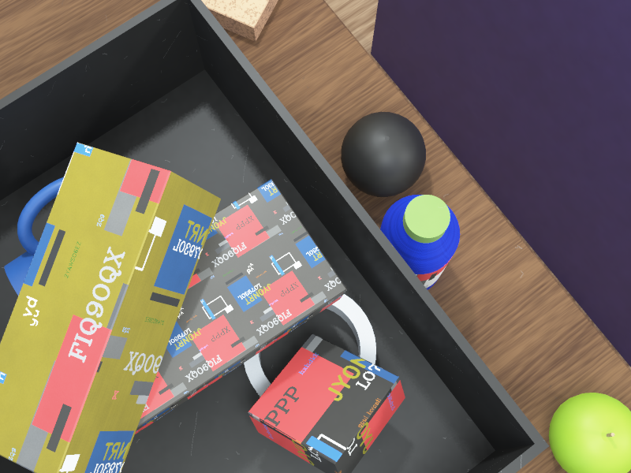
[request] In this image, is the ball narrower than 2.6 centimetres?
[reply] nope
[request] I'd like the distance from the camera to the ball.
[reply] 64.3 centimetres
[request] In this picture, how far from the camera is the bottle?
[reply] 56.6 centimetres
